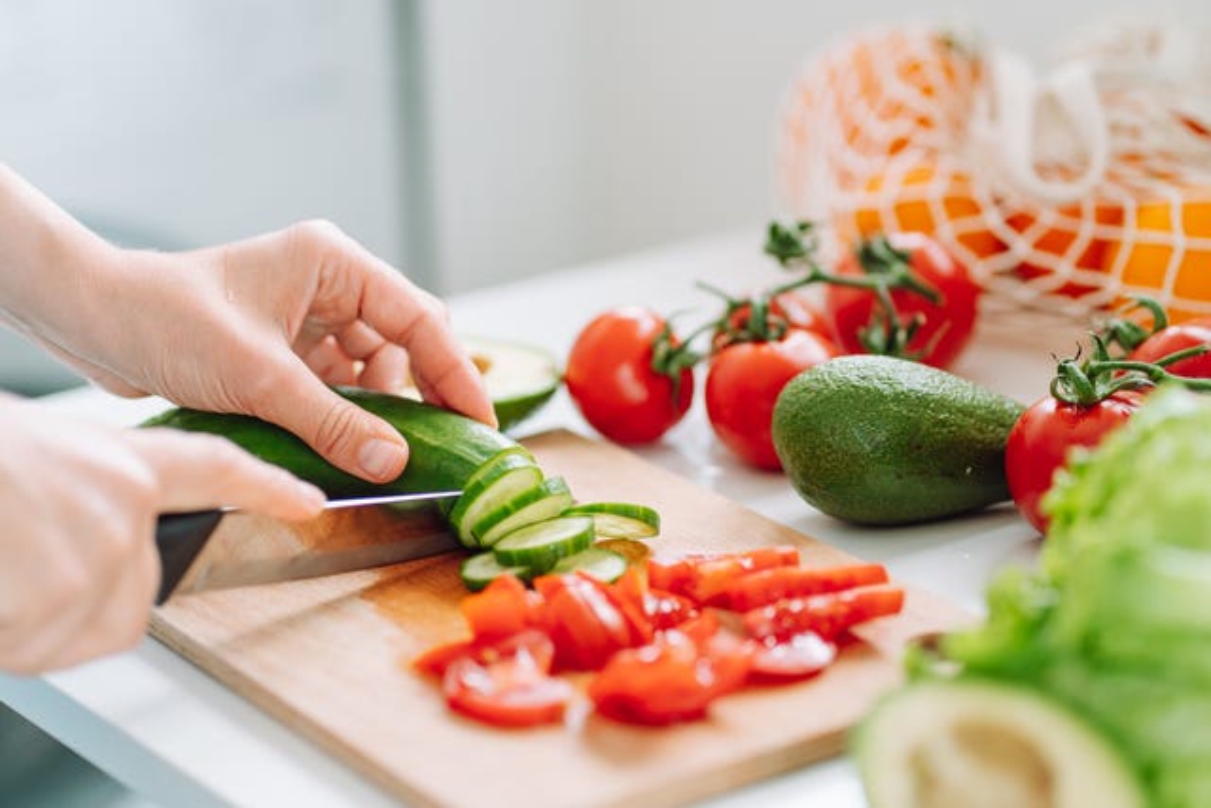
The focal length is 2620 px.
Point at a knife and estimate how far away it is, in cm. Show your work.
Position in the image: (303, 562)
Edge pixels: (159, 559), (443, 525)
Size in pixels = √((443 − 159)² + (559 − 525)²) = 286 px
Real size ≈ 10.9 cm
Distance = focal length × real size ÷ size in pixels = 2620 × 10.9 ÷ 286 = 99.9 cm
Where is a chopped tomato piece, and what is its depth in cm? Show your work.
Position in the image: (797, 583)
Edge pixels: (721, 595), (886, 570)
Size in pixels = √((886 − 721)² + (595 − 570)²) = 167 px
Real size ≈ 6.2 cm
Distance = focal length × real size ÷ size in pixels = 2620 × 6.2 ÷ 167 = 97.3 cm
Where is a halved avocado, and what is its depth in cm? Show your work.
Position in the image: (511, 377)
Edge pixels: (405, 386), (557, 388)
Size in pixels = √((557 − 405)² + (388 − 386)²) = 152 px
Real size ≈ 6.9 cm
Distance = focal length × real size ÷ size in pixels = 2620 × 6.9 ÷ 152 = 118.9 cm
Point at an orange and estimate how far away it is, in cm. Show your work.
Position in the image: (873, 108)
Edge pixels: (778, 165), (971, 52)
Size in pixels = √((971 − 778)² + (165 − 52)²) = 224 px
Real size ≈ 11.8 cm
Distance = focal length × real size ÷ size in pixels = 2620 × 11.8 ÷ 224 = 138.0 cm
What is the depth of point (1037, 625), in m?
0.784
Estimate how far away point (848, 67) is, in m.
1.388
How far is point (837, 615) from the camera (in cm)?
95.2
